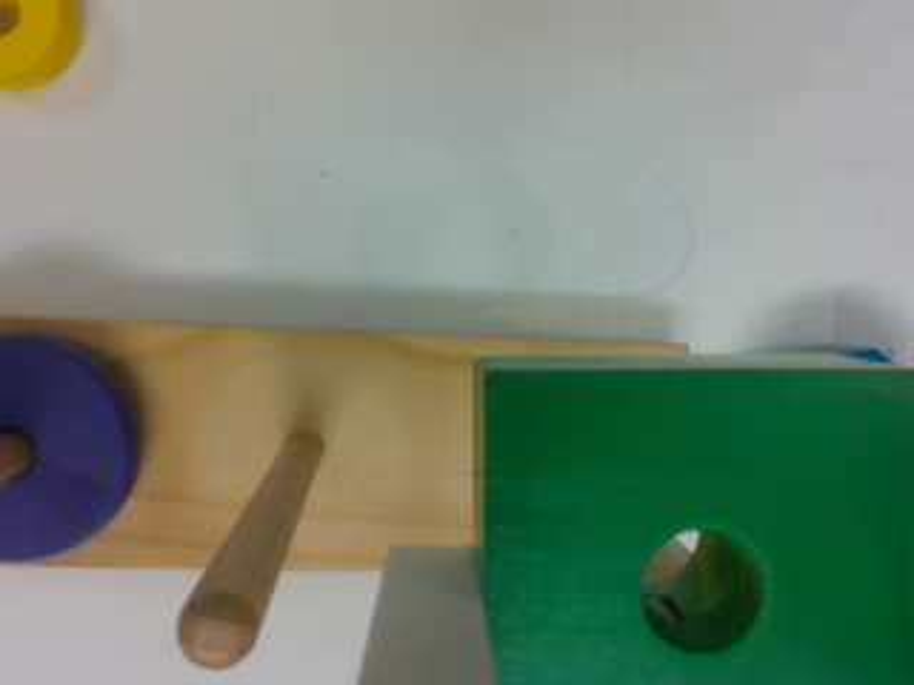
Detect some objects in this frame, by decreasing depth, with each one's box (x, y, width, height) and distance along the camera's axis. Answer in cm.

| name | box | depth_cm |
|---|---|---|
| wooden peg board | [0, 320, 686, 251] | 31.4 |
| yellow ring | [0, 0, 80, 88] | 30.0 |
| purple round disc | [0, 331, 140, 228] | 28.9 |

